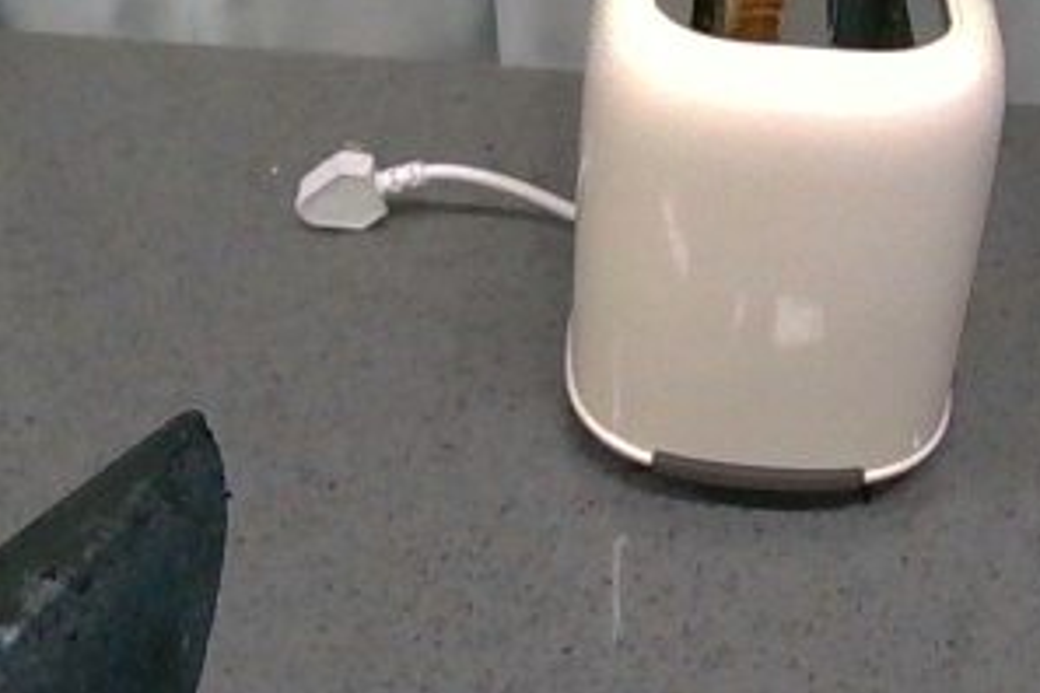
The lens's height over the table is 0.36 metres.
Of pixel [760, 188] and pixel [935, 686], pixel [935, 686] is lower.
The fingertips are 0.28 metres off the table.
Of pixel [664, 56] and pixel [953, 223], pixel [953, 223] is lower.
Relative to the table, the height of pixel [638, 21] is 0.17 metres.
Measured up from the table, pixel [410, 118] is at 0.00 metres.
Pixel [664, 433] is 0.03 metres above the table.
